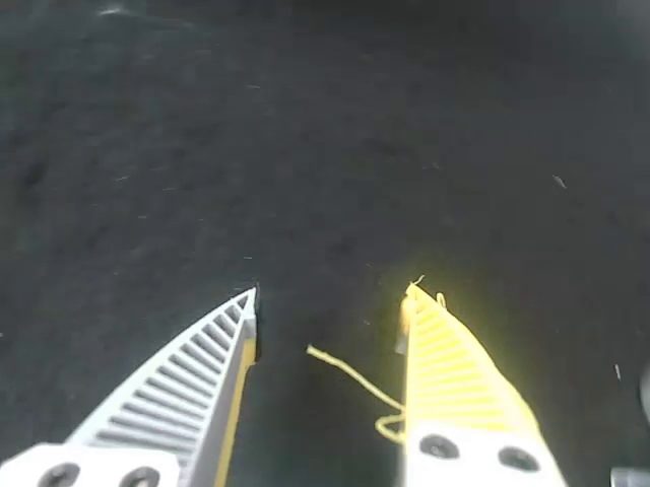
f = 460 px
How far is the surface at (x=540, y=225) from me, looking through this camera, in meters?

Around 0.218m.

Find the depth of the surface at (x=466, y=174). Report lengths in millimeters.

It's about 220mm away.

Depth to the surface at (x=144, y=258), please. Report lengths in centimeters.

Looks like 17.2cm.

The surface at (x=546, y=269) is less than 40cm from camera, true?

Yep

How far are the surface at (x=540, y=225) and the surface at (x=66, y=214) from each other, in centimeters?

Roughly 20.4cm.

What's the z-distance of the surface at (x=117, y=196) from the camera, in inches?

Roughly 7.1in.

